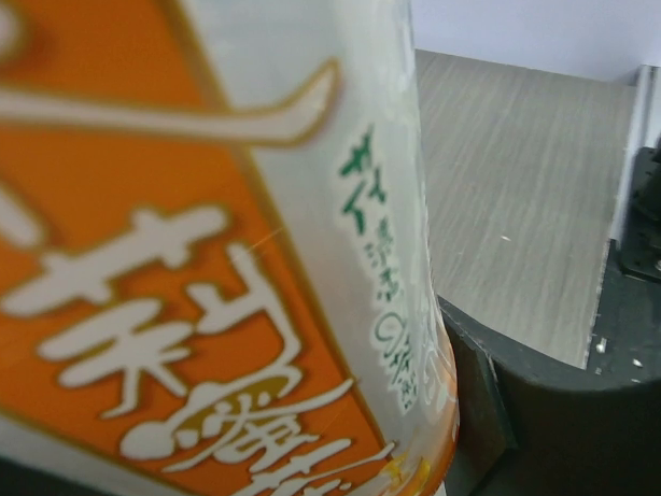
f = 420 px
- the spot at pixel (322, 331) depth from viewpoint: 64 millimetres.
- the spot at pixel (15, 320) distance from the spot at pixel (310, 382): 40 millimetres.
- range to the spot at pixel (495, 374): 80 millimetres.
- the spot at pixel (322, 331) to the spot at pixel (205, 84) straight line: 38 millimetres.
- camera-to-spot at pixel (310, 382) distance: 67 millimetres.
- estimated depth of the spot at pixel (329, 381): 69 millimetres.
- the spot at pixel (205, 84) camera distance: 48 millimetres.
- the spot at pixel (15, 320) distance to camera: 49 millimetres.
